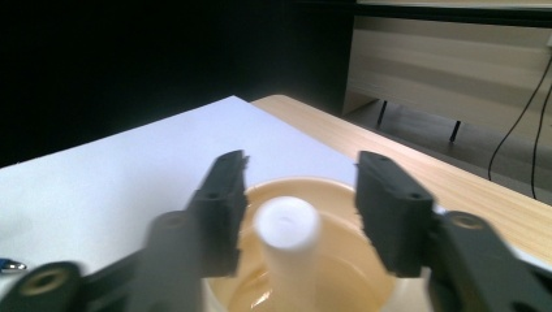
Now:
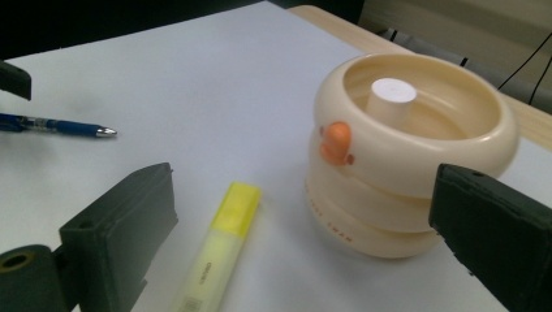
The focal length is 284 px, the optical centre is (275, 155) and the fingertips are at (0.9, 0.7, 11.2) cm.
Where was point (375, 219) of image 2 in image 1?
out of view
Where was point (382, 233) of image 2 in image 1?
out of view
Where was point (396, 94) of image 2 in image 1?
[285, 229]
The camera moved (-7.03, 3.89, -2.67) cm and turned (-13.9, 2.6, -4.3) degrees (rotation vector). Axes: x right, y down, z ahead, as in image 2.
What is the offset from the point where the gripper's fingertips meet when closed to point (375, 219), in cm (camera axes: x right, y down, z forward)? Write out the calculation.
In image 1: out of view, so can't triangulate
Depth ~ 15.3 cm
Right of the camera = (x - centre x) * depth / focal length = (375 - 275) * 15.3 / 284 = 5.4 cm
Down from the camera = (y - centre y) * depth / focal length = (219 - 155) * 15.3 / 284 = 3.4 cm
From the fingertips = (right, down, depth) - fingertips = (5.4, 3.4, 15.3) - (0.9, 0.7, 11.2) = (4.5, 2.7, 4.1) cm
Would the fingertips close on that exact spot? no
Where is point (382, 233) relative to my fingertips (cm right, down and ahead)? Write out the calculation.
In image 1: out of view, so can't triangulate
Depth ~ 16.3 cm
Right of the camera = (x - centre x) * depth / focal length = (382 - 275) * 16.3 / 284 = 6.1 cm
Down from the camera = (y - centre y) * depth / focal length = (233 - 155) * 16.3 / 284 = 4.5 cm
From the fingertips = (right, down, depth) - fingertips = (6.1, 4.5, 16.3) - (0.9, 0.7, 11.2) = (5.2, 3.8, 5.1) cm
Would the fingertips close on that exact spot? no
